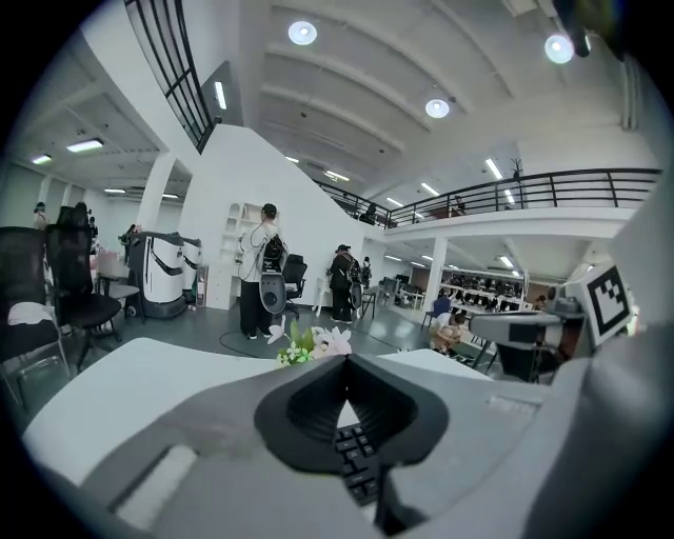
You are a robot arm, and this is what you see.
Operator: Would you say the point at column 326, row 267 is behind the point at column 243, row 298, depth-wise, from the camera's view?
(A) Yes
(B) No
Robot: A
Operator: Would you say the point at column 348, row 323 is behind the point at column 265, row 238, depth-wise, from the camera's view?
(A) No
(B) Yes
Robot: B
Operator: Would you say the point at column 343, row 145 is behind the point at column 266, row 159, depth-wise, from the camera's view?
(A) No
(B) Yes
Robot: B
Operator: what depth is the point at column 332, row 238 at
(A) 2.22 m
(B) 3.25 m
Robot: B
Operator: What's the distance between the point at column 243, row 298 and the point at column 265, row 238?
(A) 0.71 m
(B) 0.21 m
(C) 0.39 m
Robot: A
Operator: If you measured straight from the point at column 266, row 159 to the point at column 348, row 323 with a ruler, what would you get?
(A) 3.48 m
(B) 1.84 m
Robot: A
